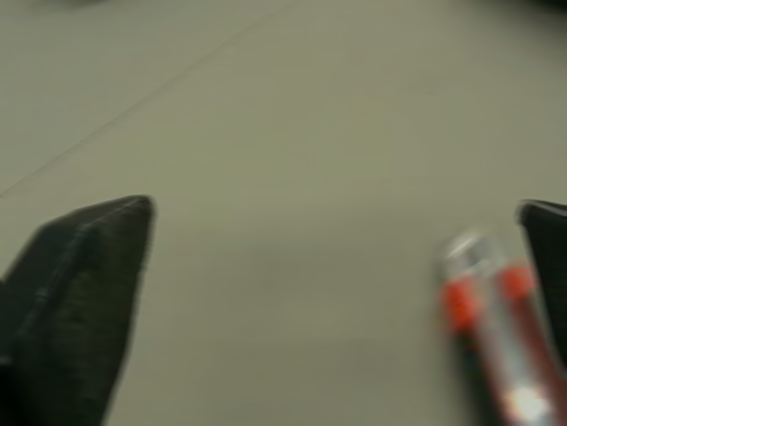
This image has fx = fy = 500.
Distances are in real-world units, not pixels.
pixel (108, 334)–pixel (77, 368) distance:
0.9 centimetres.
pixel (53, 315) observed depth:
6.2 centimetres.
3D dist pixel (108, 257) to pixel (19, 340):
2.1 centimetres.
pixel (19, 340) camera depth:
5.7 centimetres.
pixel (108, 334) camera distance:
7.5 centimetres.
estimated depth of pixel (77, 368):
6.7 centimetres.
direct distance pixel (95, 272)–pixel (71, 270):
0.6 centimetres.
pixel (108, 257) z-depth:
7.7 centimetres.
